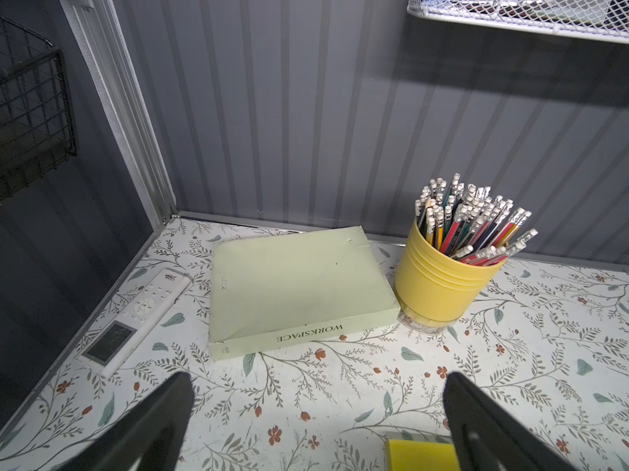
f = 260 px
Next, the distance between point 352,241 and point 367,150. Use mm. 157
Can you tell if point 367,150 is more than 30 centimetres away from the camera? Yep.
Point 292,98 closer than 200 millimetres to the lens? Nope.
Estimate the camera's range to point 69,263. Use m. 0.396
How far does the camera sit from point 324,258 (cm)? 44.7
